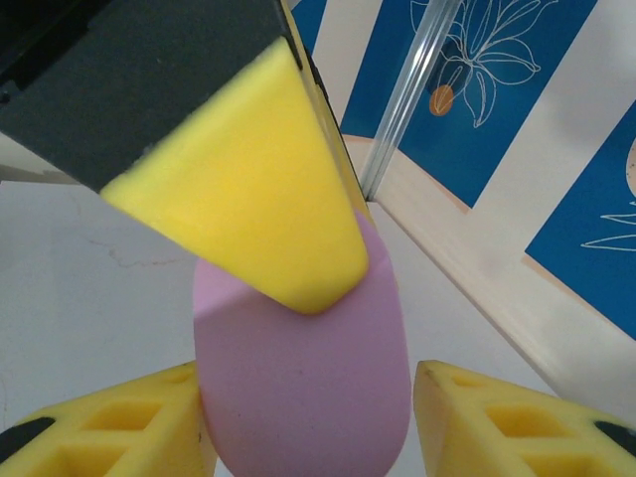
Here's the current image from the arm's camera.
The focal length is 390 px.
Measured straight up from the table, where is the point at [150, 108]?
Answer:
13.7 inches
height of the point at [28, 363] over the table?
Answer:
0.0 inches
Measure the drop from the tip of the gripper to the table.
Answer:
11.5 inches
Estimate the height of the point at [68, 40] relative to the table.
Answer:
13.9 inches
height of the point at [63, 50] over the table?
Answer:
13.9 inches
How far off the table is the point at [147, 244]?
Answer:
0.0 inches
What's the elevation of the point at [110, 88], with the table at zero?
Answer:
13.8 inches
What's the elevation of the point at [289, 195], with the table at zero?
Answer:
13.4 inches
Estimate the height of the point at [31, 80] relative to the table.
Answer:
13.7 inches
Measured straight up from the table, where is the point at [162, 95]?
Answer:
13.8 inches
